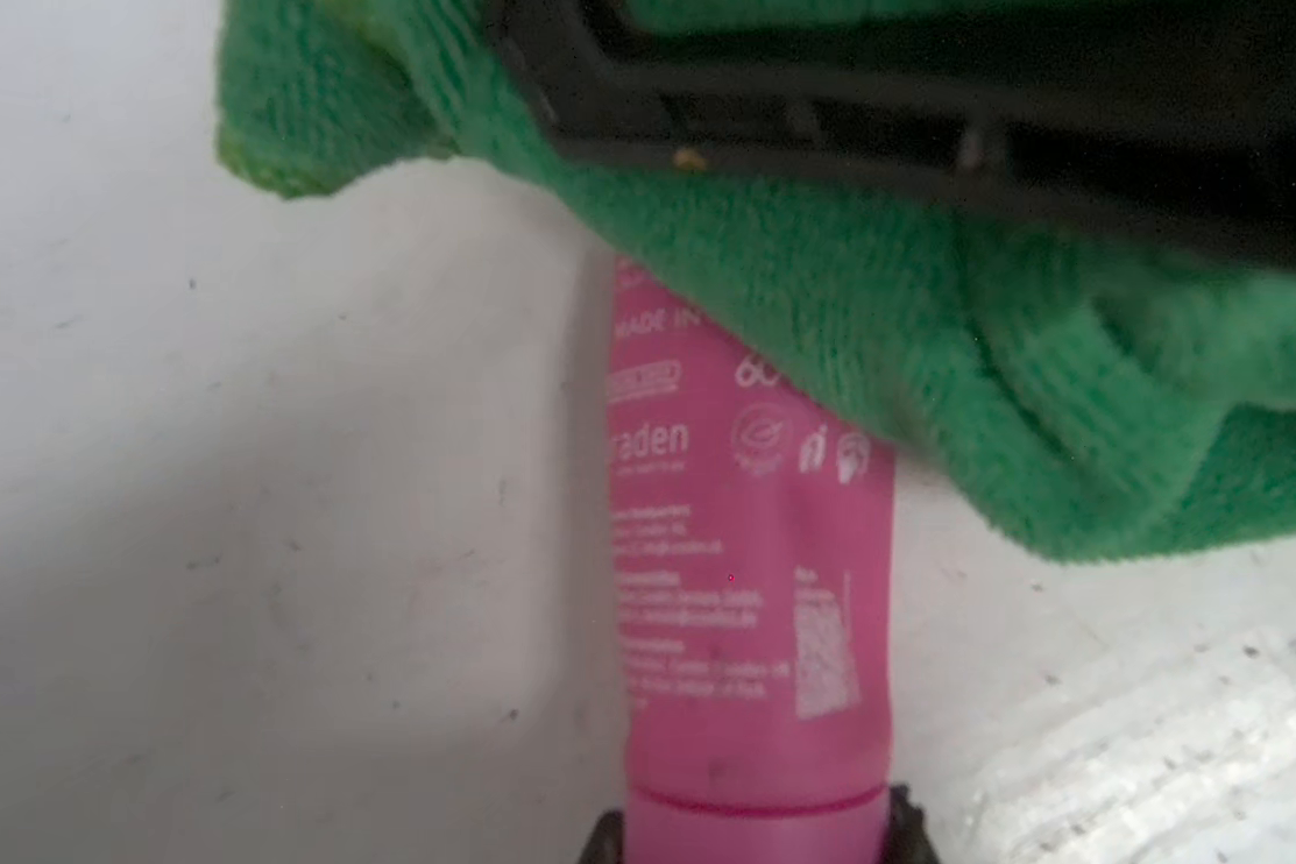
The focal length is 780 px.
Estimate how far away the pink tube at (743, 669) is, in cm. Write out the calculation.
Actual size: about 2.8 cm
Endpoints: (626, 673), (887, 665)
Apparent size = sqrt((887 - 626)^2 + (673 - 665)^2) = 261 px
Distance = focal length * actual size / apparent size = 780 * 2.8 / 261 = 8.4 cm
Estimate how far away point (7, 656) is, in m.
0.102
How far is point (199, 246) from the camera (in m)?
0.108
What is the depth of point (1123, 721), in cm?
9.6
